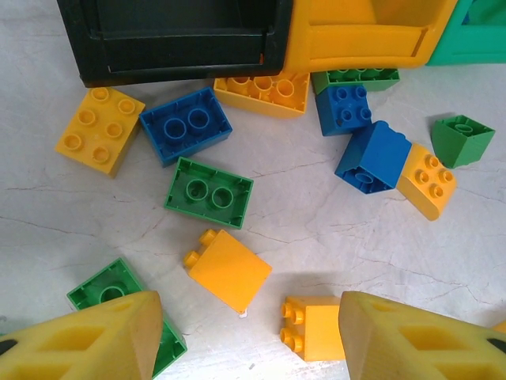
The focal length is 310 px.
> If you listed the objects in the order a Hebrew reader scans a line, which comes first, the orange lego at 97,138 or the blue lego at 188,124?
The blue lego.
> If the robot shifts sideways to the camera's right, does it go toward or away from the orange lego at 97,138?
Away from.
